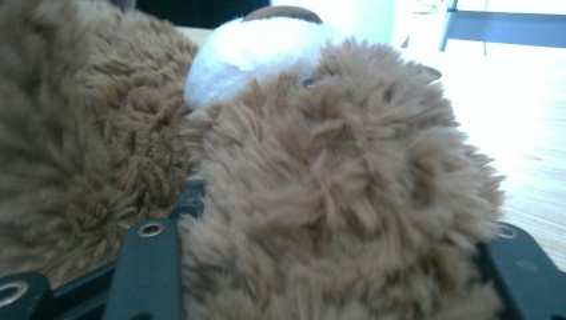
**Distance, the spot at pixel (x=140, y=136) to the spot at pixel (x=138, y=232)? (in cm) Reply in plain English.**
The straight-line distance between the spot at pixel (x=140, y=136) and the spot at pixel (x=138, y=232) is 4.0cm.

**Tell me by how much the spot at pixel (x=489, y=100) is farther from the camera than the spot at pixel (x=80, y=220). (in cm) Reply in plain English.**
How much farther the spot at pixel (x=489, y=100) is than the spot at pixel (x=80, y=220) from the camera: 18.6cm.

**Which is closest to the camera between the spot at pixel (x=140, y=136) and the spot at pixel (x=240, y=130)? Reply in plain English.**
Comparing how far the spot at pixel (x=140, y=136) and the spot at pixel (x=240, y=130) are from the camera, the nearer is the spot at pixel (x=240, y=130).

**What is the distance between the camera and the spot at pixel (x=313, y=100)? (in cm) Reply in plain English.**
The depth of the spot at pixel (x=313, y=100) is 7.2cm.

